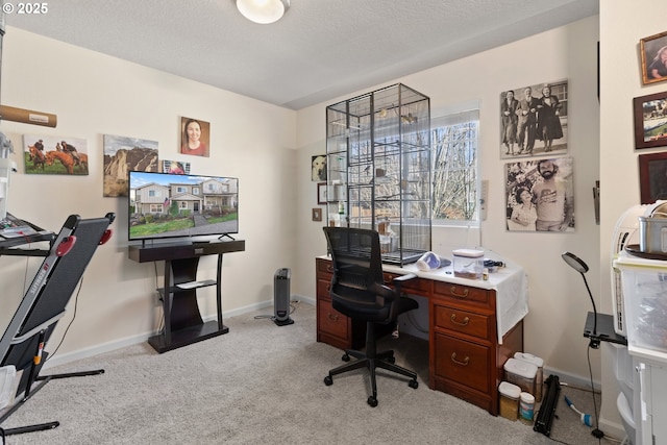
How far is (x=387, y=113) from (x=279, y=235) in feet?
7.41

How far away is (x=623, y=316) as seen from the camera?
1333 millimetres

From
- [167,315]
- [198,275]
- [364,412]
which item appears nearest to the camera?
[364,412]

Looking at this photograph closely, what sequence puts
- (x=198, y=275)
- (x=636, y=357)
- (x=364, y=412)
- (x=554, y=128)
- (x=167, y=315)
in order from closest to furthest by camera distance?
(x=636, y=357) → (x=364, y=412) → (x=554, y=128) → (x=167, y=315) → (x=198, y=275)

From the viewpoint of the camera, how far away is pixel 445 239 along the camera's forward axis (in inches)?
116

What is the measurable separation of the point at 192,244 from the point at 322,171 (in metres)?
1.84

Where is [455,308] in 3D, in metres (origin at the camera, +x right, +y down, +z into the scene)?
(0.83, 0.59, 2.13)

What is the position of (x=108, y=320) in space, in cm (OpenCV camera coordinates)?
(-206, 90, 289)

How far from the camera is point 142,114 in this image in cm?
307

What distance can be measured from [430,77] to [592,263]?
2097 mm

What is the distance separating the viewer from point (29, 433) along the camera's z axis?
70.8 inches

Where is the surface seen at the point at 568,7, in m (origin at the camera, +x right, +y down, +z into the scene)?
(1.59, -1.46, 2.13)

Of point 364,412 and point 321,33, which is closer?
point 364,412

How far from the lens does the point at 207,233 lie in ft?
10.7

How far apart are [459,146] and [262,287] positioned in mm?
2863

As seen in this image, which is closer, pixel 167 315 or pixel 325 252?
pixel 167 315

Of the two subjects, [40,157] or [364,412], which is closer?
[364,412]

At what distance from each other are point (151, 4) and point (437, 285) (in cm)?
273

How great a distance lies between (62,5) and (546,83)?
350 centimetres

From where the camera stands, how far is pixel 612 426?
5.78ft

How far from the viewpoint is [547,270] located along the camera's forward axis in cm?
242

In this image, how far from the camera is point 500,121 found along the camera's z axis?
2.62 m

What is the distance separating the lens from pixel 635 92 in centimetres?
170
